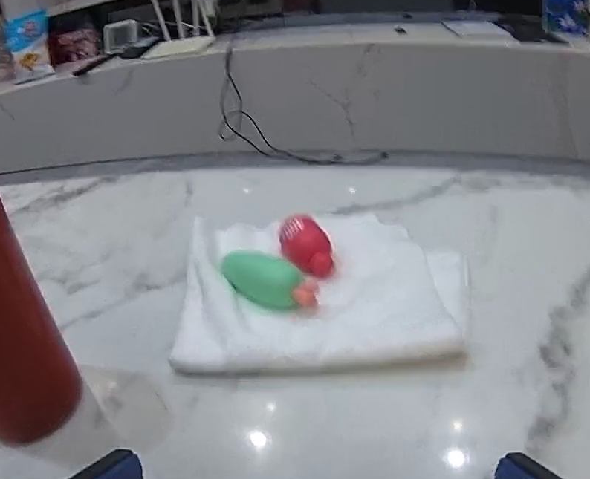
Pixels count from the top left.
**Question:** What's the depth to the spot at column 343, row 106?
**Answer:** 144.3 centimetres

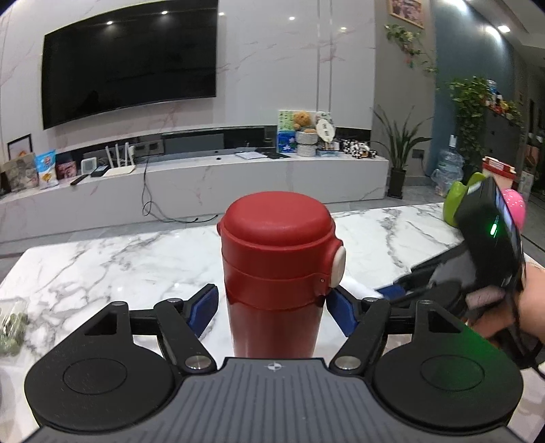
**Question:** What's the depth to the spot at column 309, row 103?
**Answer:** 160.5 centimetres

